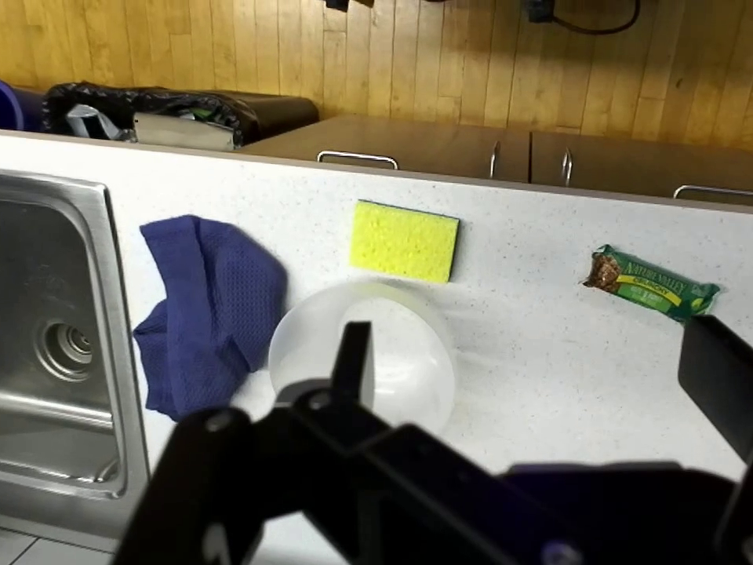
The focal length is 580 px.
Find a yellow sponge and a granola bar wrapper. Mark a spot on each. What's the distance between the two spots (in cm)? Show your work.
Yellow sponge: at (402, 238), depth ≈ 61.1 cm
Granola bar wrapper: at (629, 277), depth ≈ 59.5 cm
Offset in the image plane ≈ 23.9 cm
Depth offset = 61.1 - 59.5 = 1.6 cm
Total distance = √(offset in the image plane² + depth offset²) = √(23.9² + 1.6²) = 24.0 cm
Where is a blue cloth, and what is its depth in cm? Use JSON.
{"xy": [204, 334], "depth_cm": 65.2}
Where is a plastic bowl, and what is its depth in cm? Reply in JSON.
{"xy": [412, 363], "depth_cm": 67.3}
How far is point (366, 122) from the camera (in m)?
1.275
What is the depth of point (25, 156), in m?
0.672
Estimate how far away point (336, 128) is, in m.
1.141
